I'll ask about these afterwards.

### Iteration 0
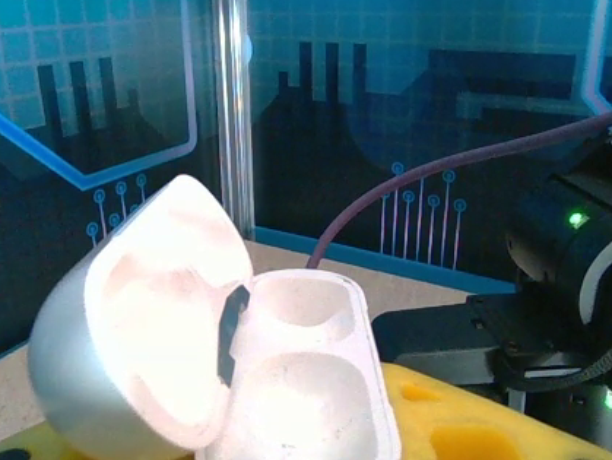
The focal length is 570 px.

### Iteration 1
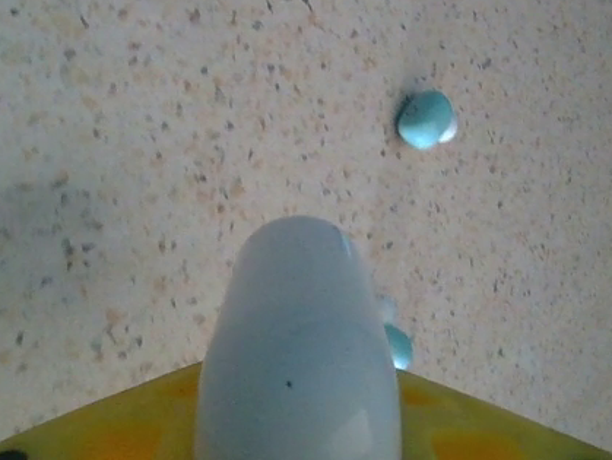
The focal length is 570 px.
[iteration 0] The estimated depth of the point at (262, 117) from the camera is 88.9 cm.
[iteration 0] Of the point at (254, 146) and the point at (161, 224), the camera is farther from the point at (254, 146).
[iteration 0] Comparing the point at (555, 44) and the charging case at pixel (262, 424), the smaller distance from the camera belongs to the charging case at pixel (262, 424).
